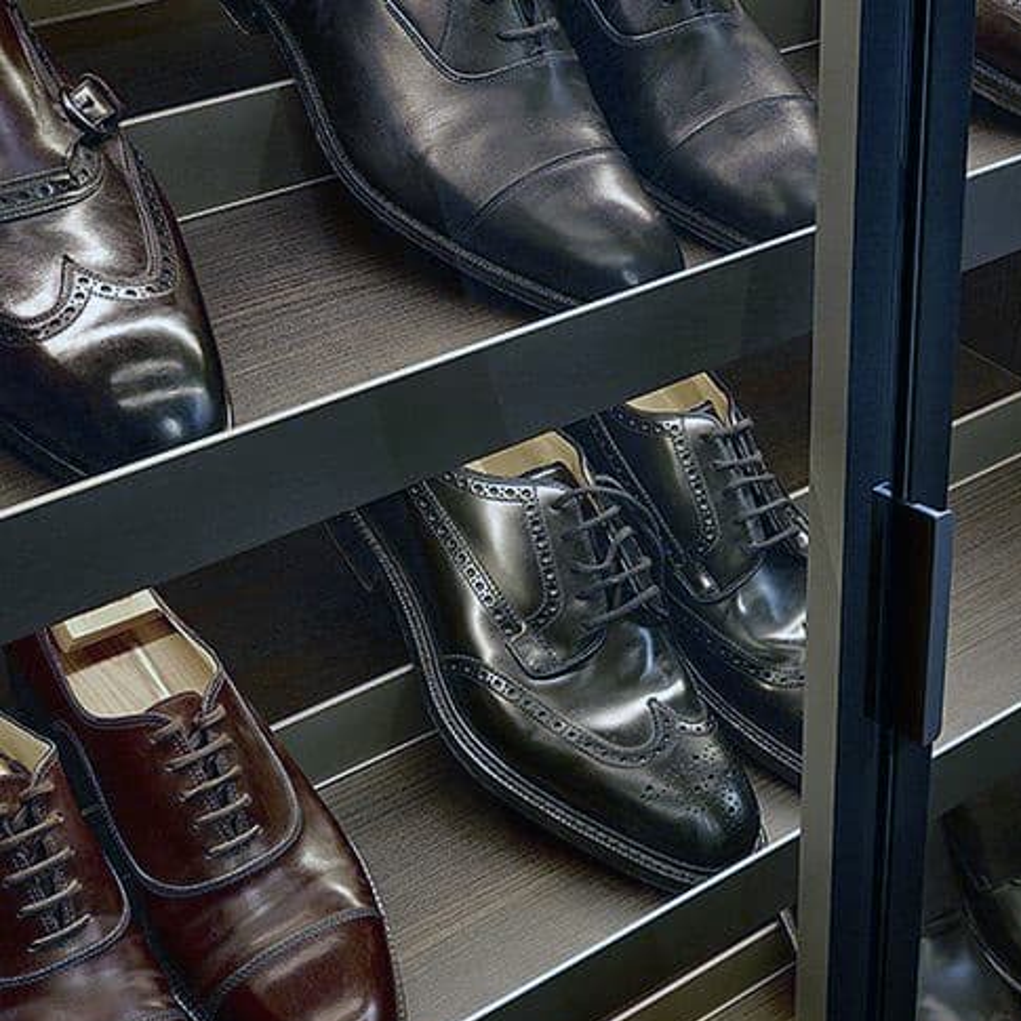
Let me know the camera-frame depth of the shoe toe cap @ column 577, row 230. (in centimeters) 120.1 centimeters
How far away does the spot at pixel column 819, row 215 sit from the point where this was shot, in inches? 46.6 inches
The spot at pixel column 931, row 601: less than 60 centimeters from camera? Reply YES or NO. NO
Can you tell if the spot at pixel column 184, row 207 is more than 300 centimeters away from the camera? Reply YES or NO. NO
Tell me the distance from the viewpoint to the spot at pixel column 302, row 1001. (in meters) 1.274 meters
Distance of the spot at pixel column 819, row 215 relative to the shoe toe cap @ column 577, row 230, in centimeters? 10.0 centimeters
